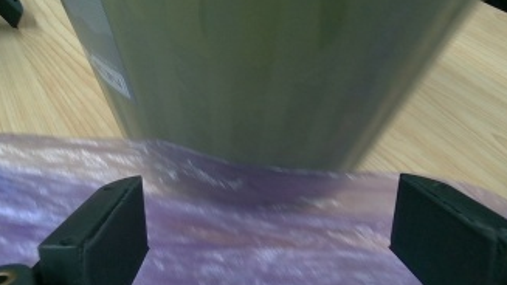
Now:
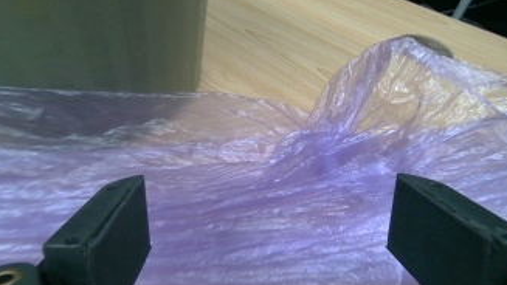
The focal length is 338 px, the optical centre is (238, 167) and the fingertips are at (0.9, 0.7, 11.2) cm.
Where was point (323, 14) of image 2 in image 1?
[492, 64]
